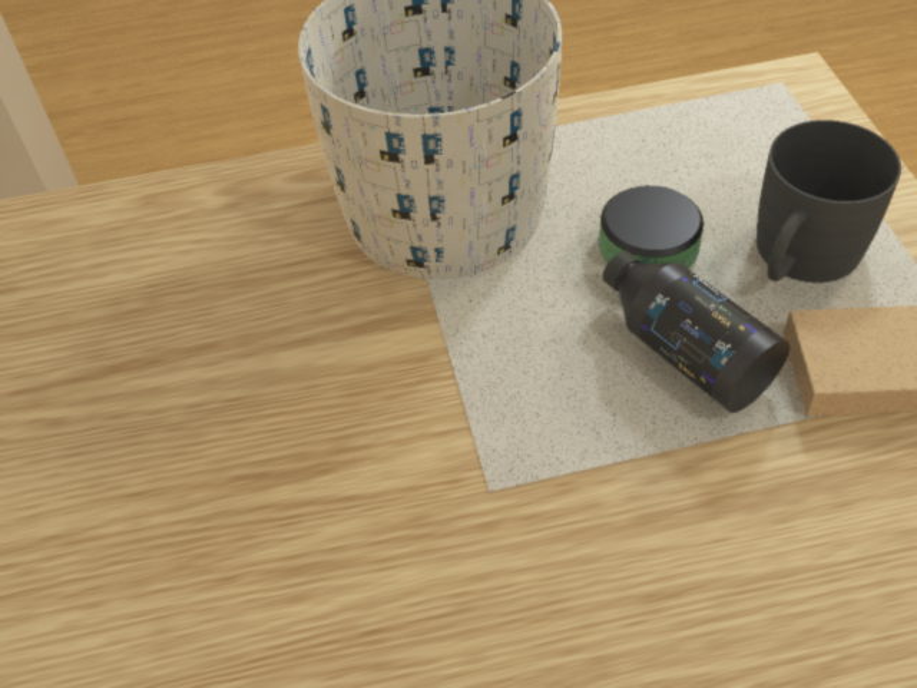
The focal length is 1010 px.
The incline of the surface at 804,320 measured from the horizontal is 0 degrees.
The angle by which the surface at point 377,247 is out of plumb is 8 degrees.
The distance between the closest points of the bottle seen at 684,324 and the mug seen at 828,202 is 4.5 centimeters.
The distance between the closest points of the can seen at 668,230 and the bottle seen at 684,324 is 0.8 centimeters.
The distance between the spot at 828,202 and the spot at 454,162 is 28.0 centimeters.
